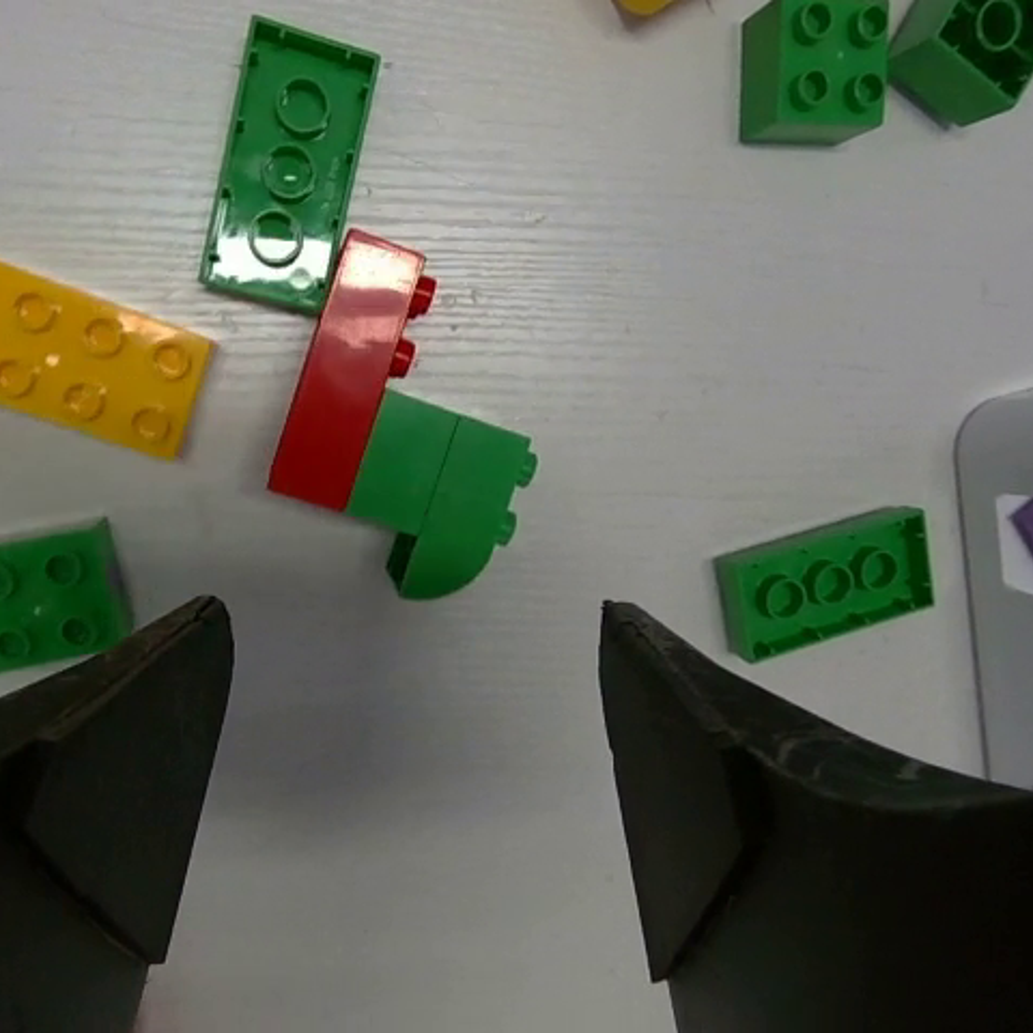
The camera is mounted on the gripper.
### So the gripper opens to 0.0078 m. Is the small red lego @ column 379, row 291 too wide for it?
Yes

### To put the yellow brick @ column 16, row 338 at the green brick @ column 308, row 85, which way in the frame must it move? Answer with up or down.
Up

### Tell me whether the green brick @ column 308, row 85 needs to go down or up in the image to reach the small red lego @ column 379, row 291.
Down

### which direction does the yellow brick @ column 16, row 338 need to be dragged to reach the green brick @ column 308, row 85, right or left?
Right

